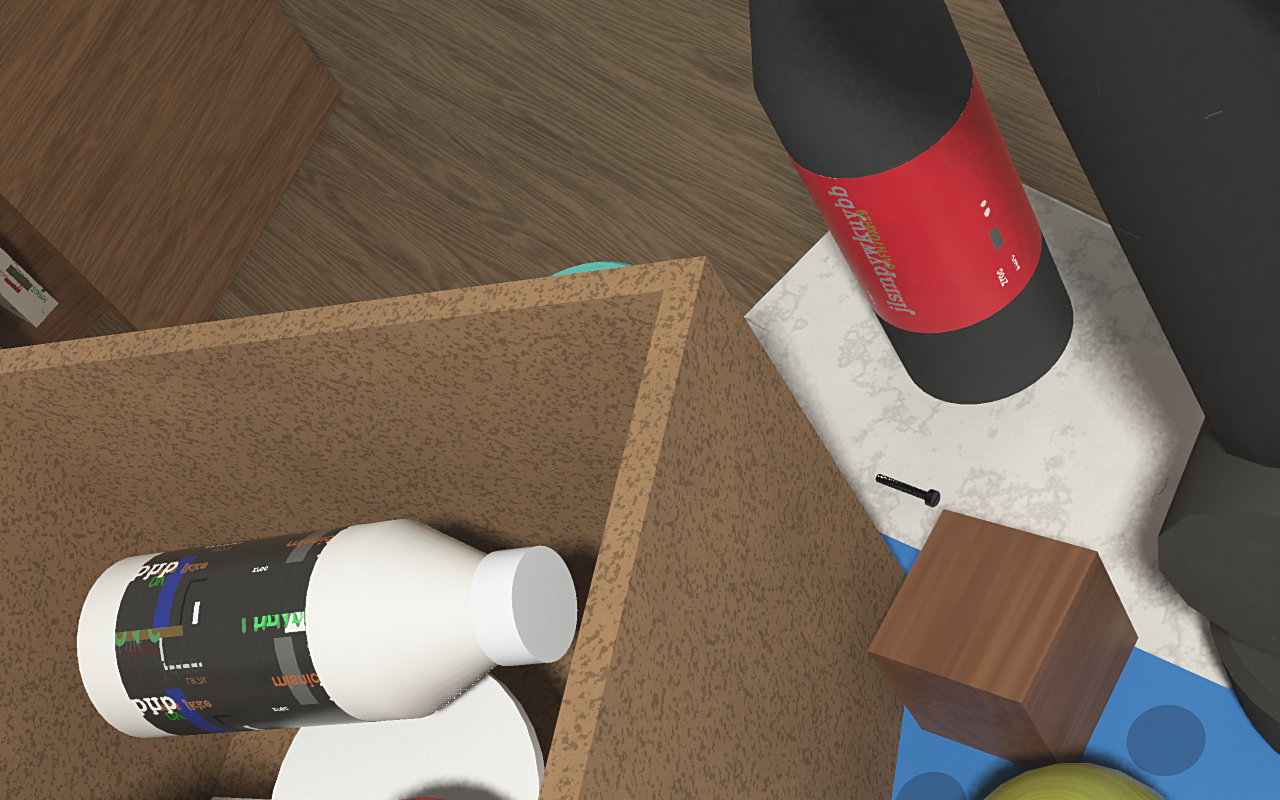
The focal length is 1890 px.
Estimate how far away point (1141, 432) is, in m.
0.595
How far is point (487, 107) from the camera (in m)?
2.096
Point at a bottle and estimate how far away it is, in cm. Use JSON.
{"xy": [314, 628], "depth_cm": 49.0}
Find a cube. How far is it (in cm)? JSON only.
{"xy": [1005, 641], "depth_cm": 51.1}
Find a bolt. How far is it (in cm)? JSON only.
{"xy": [926, 496], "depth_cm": 60.9}
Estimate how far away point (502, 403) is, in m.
0.528
